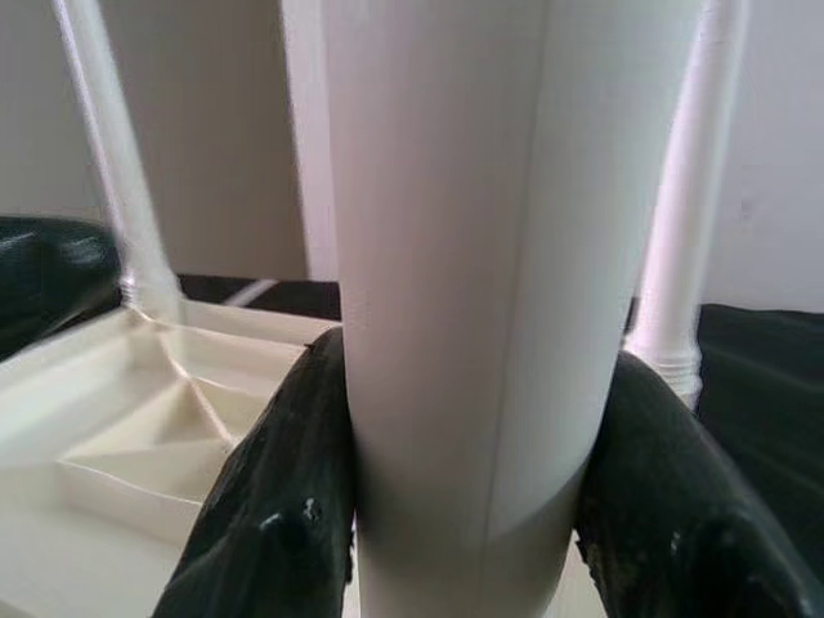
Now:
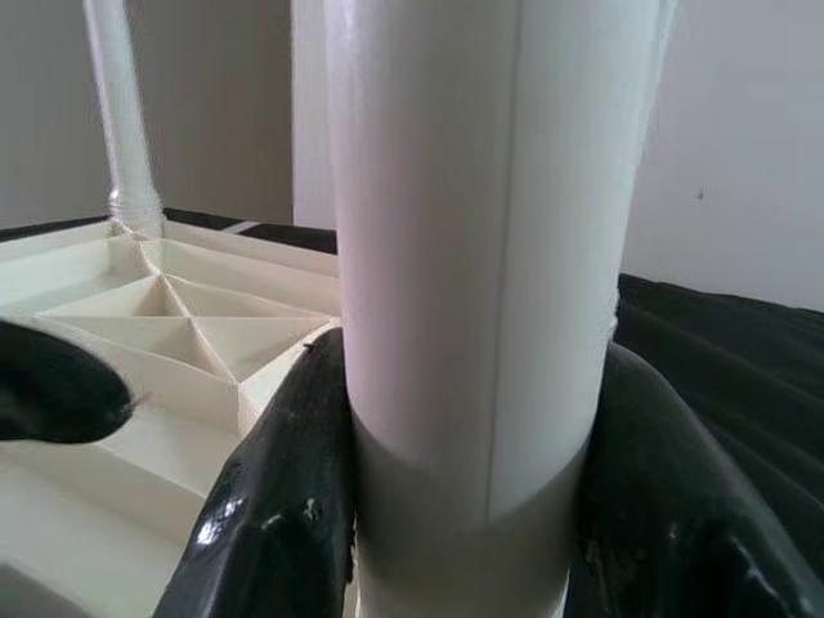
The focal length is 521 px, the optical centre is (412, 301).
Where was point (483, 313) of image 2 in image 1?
moved
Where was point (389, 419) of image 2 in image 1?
moved
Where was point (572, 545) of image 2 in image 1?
on the gripper
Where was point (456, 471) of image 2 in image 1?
moved
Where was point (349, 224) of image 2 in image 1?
moved
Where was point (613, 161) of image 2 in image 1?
moved
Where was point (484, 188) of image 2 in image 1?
moved
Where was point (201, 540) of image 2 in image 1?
on the gripper
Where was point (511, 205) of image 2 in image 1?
moved
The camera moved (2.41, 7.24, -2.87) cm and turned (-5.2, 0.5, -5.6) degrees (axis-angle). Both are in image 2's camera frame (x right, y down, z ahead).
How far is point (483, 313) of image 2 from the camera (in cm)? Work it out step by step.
Same point in image 1: it moved, so can't triangulate
Depth ≈ 5.6 cm
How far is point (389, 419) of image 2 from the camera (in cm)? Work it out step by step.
Same point in image 1: it moved, so can't triangulate
Depth ≈ 6.2 cm
